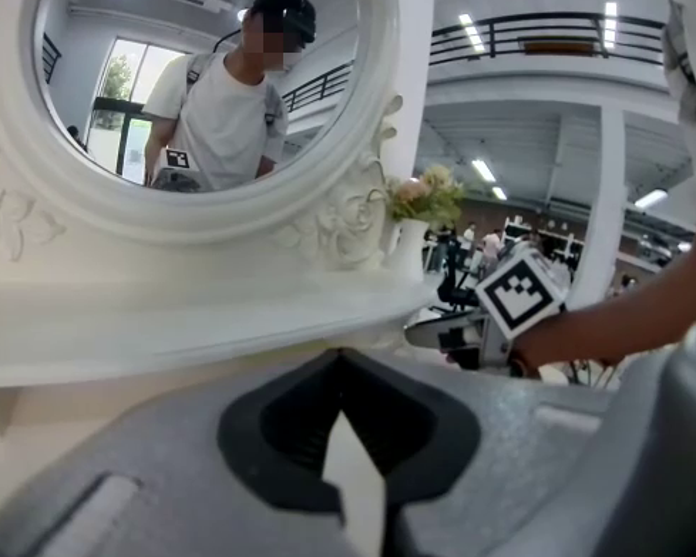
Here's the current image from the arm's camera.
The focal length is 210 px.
How far from the camera would you say point [217, 212] is? (Unit: cm) Format: JSON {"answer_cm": 20.0}
Distance between point [453, 305] and point [363, 63] please
(Unit: cm) Format: JSON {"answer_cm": 347.7}
Which one is less deep in the scene, point [453, 305] or point [494, 287]? Format: JSON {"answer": "point [494, 287]"}
Estimate the distance from the camera to point [215, 329]. (Unit: cm) Format: JSON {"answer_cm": 16.2}
Looking at this photo, what's the depth of point [363, 63]? (Unit: cm) Format: JSON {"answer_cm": 23.5}
Depth-wise, which is further back, point [313, 287] or point [494, 240]? Format: JSON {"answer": "point [494, 240]"}
